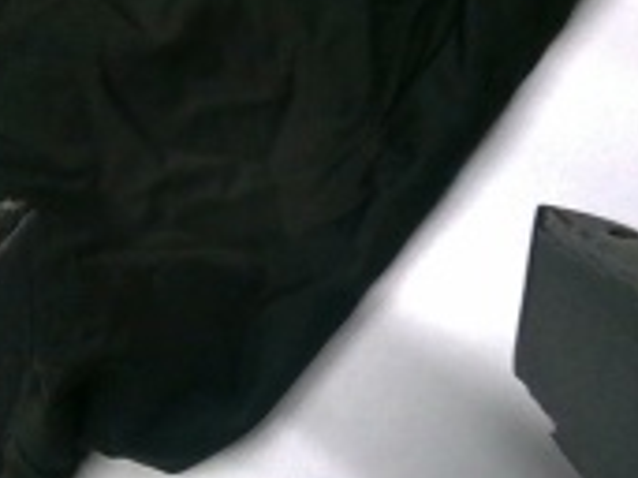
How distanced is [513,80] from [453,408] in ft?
0.19

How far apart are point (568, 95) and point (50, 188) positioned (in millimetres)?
102

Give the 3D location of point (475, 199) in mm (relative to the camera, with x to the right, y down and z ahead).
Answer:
(25, -7, 139)

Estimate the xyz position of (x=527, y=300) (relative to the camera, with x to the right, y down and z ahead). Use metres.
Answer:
(0.024, 0.007, 0.100)

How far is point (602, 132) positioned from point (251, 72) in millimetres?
67

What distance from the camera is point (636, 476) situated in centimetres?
8.2

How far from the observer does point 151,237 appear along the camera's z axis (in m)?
0.16

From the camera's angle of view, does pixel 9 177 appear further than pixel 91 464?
Yes

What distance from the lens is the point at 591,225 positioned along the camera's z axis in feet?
0.31

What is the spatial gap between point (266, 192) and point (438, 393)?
4.9cm

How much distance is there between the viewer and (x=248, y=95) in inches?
6.40

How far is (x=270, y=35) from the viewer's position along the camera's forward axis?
0.17 metres

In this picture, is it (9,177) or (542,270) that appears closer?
(542,270)

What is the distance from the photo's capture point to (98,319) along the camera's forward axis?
15.1 centimetres

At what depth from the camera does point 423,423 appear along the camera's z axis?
0.13 meters

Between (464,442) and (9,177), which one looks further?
(9,177)

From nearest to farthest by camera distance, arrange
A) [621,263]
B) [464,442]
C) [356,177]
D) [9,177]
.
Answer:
[621,263] → [464,442] → [356,177] → [9,177]

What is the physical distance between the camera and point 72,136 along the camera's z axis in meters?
0.17

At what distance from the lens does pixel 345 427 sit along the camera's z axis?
0.432ft

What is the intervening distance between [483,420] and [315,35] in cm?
8.1

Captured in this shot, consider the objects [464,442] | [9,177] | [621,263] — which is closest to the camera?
[621,263]

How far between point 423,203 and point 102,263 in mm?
63

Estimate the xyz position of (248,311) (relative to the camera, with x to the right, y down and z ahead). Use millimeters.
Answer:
(-13, 13, 145)
